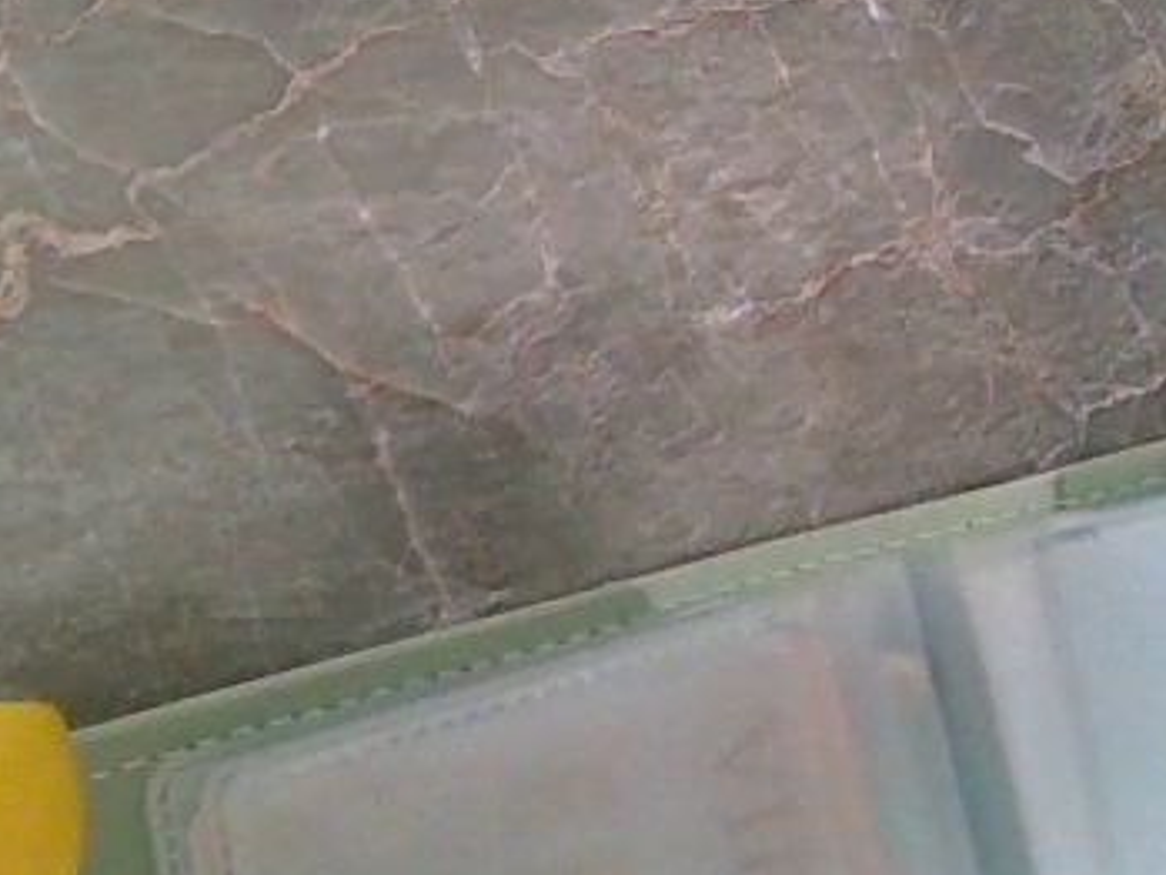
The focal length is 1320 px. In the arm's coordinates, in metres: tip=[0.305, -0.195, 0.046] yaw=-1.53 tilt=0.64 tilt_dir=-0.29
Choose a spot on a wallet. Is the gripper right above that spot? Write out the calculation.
Wallet: pixel (990, 763)
Where the gripper would land: (654, 670)
Error right in the image: about 0.034 m
Error up in the image: about -0.010 m
Image right, in the arm's axes = (cos(yaw), sin(yaw)) = (cos(-1.53), sin(-1.53)) = (0.041, -0.999)
Image up, in the arm's axes = (-sin(yaw), cos(yaw)) = (0.999, 0.041)
Move = error right * image right + error up * image up = 0.034 * (0.041, -0.999) + (-0.010) * (0.999, 0.041) = (-0.009, -0.034) m
New position = tip + move = (0.305, -0.195) + (-0.009, -0.034) = (0.296, -0.229) m
Distance to move = sqrt((-0.009)^2 + (-0.034)^2) = 0.035 m
Lined up (within 0.02 m)? 0.035 >= 0.02, so no
